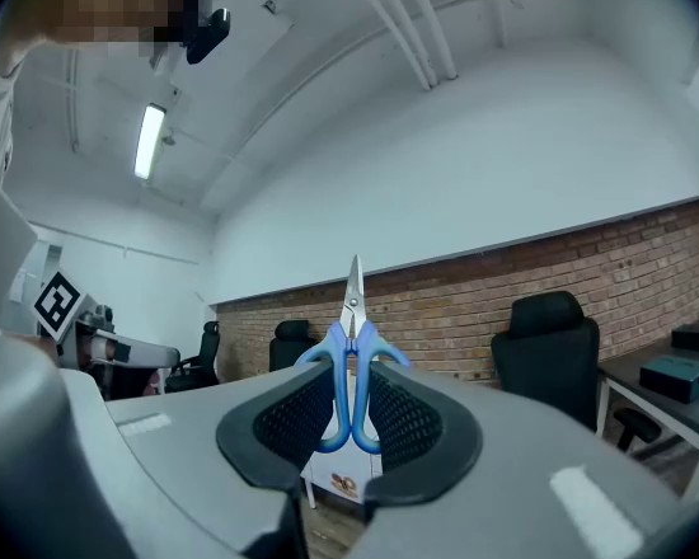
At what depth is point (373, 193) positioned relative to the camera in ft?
3.92

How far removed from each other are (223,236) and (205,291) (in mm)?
1007

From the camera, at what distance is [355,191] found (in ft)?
4.23

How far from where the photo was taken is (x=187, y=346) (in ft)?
8.05

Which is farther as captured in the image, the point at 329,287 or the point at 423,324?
the point at 329,287

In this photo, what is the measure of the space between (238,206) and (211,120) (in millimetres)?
1354

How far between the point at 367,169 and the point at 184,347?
3.51 meters

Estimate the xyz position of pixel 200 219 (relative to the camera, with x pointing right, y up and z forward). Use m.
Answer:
(-2.729, 1.070, 2.883)

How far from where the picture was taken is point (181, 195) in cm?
240.5

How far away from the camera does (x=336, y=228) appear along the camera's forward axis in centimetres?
134.2

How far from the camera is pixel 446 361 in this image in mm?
932

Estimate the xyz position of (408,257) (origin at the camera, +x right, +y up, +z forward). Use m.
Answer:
(0.320, 0.119, 1.005)

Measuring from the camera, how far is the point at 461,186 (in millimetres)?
871

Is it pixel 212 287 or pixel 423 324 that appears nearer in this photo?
pixel 423 324

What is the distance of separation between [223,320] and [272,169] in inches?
92.02

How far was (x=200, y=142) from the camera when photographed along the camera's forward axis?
164.0cm

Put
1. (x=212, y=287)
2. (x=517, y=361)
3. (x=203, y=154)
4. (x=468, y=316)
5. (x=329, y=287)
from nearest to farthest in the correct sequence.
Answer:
(x=517, y=361)
(x=468, y=316)
(x=329, y=287)
(x=203, y=154)
(x=212, y=287)

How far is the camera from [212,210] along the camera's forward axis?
2964mm

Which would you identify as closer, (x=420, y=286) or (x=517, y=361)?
(x=517, y=361)

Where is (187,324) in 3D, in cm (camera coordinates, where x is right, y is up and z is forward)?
(-259.9, -75.5, 252.6)

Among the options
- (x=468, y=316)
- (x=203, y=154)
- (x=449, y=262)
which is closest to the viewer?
(x=468, y=316)

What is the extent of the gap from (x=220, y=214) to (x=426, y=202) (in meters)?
3.68

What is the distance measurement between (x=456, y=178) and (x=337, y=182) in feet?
2.92
